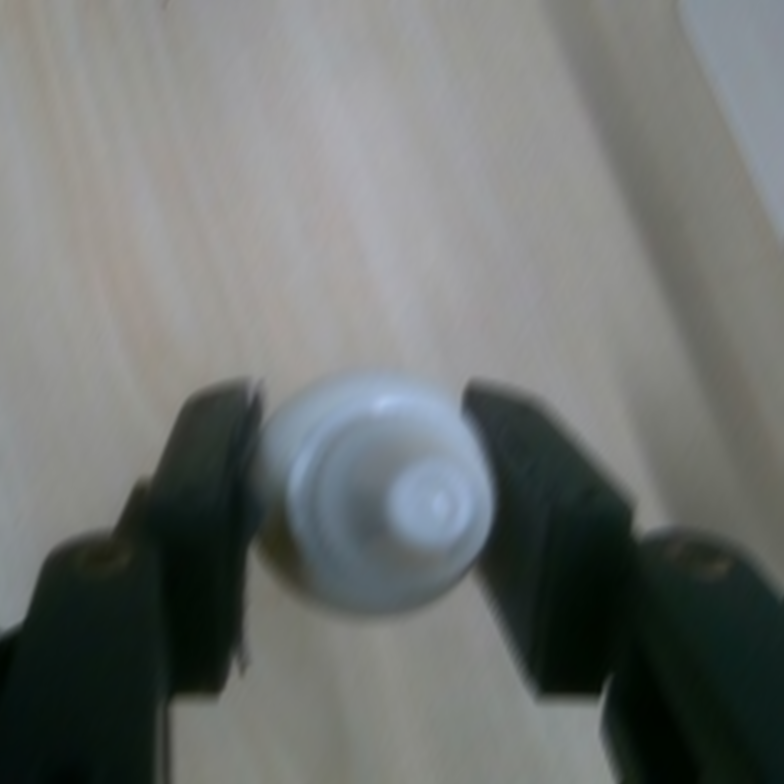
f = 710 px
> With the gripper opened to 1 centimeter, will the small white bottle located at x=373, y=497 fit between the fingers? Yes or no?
No
